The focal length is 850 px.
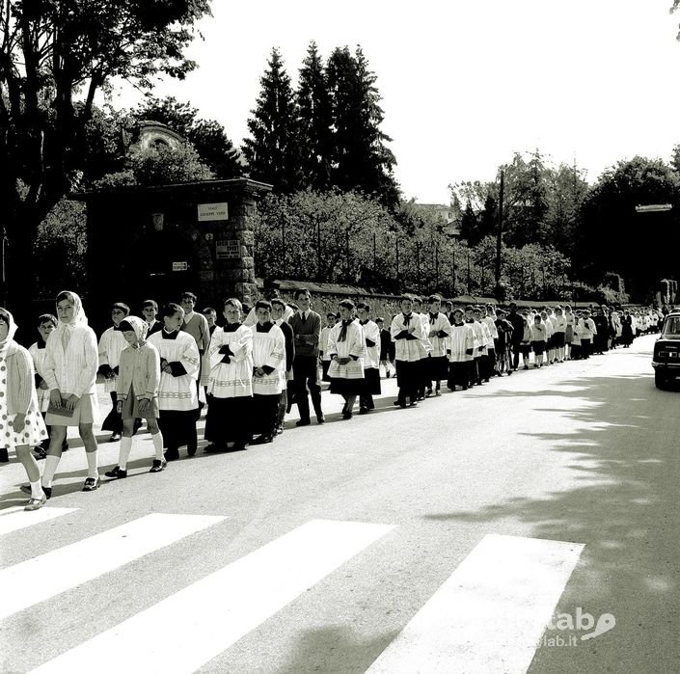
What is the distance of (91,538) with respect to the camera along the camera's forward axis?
6.17 m

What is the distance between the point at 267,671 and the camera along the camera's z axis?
150 inches

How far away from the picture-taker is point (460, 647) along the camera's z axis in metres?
4.03

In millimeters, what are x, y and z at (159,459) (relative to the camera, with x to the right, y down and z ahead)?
(-1897, 1288, 8953)

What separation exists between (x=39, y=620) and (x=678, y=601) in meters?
3.45

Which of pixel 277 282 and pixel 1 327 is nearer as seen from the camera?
pixel 1 327

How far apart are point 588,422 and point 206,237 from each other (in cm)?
1066

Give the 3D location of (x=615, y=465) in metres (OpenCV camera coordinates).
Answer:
(2.84, 1.32, 8.77)

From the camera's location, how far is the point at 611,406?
14.5 m

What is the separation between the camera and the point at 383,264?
3569 centimetres

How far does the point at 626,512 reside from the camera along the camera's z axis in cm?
666

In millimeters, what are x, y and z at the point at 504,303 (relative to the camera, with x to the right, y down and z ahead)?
(8610, -1762, 44438)

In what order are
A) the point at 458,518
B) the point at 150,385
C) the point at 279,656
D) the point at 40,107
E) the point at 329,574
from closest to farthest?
the point at 279,656
the point at 329,574
the point at 458,518
the point at 150,385
the point at 40,107

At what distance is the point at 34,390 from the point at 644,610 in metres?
5.23

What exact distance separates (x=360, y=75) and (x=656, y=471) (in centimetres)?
5951

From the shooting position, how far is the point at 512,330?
24.1 m

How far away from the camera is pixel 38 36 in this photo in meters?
19.6

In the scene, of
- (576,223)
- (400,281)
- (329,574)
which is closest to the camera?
(329,574)

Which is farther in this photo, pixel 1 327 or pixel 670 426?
pixel 670 426

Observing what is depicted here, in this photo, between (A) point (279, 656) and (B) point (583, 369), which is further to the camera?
(B) point (583, 369)

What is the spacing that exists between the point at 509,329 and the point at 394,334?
8.64 metres

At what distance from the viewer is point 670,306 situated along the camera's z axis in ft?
227

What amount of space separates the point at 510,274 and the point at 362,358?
139ft
